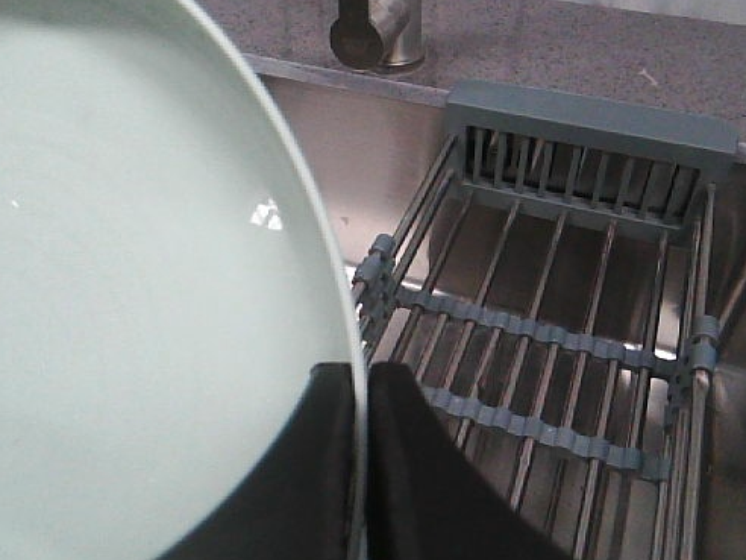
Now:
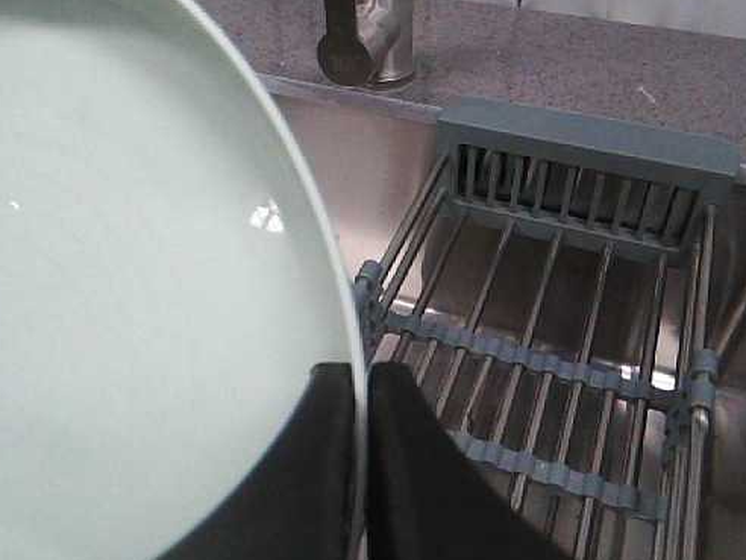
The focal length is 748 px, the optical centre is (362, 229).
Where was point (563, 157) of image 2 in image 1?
[568, 137]
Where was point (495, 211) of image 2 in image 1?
[501, 192]
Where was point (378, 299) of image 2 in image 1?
[390, 273]
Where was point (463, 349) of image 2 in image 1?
[472, 322]
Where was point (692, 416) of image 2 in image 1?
[693, 378]
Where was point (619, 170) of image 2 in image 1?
[622, 150]
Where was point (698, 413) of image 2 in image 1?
[699, 375]
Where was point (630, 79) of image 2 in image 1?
[632, 63]
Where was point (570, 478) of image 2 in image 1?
[577, 442]
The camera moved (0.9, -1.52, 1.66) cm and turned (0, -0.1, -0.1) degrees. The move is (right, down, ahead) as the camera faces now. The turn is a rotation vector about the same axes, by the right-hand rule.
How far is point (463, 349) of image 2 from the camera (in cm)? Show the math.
In image 1: (472, 322)
Lens distortion: small
Without the rotation = (472, 322) rotated by (0, 0.1, 0.1) degrees = (473, 322)
Shift in y = 322 - 349 = -27 px
Pixels from centre = 322 - 229 = 93 px
Depth = (focal length * move down - pixels from centre * move ahead) / shift = (748 * (-1.52) - 93 * 1.66) / (-27) = (-1136.96 - 154.38) / (-27) = -1291.34 / (-27) = 47.8 cm
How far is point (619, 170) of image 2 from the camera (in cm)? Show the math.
In image 1: (622, 150)
Lens distortion: small
Without the rotation = (622, 150) rotated by (0, 0.1, 0.1) degrees = (624, 150)
Shift in y = 150 - 170 = -20 px
Pixels from centre = 150 - 229 = -79 px
Depth = (focal length * move down - pixels from centre * move ahead) / shift = (748 * (-1.52) - (-79) * 1.66) / (-20) = (-1136.96 - (-131.14)) / (-20) = -1005.82 / (-20) = 50.3 cm
